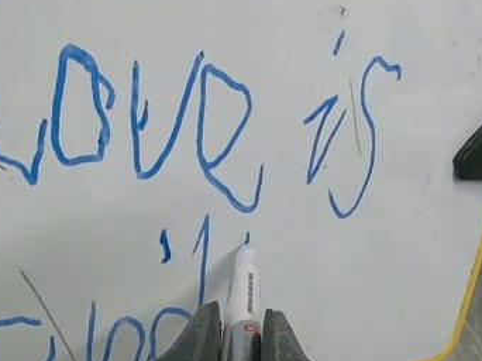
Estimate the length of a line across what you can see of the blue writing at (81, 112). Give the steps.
Actual size ~ 3.3 cm
Edge pixels: (76, 164), (88, 54)
Apparent size = sqrt((88 - 76)**2 + (164 - 54)**2) = 111 px
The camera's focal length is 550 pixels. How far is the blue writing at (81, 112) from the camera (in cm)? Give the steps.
Depth = focal length * actual size / apparent size = 550 * 3.3 / 111 = 16.4 cm
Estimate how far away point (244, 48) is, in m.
0.192
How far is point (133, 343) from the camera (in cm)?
20.9
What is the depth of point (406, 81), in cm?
23.9
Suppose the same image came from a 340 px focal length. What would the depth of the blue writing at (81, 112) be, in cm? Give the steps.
Depth = focal length * actual size / apparent size = 340 * 3.3 / 111 = 10.1 cm
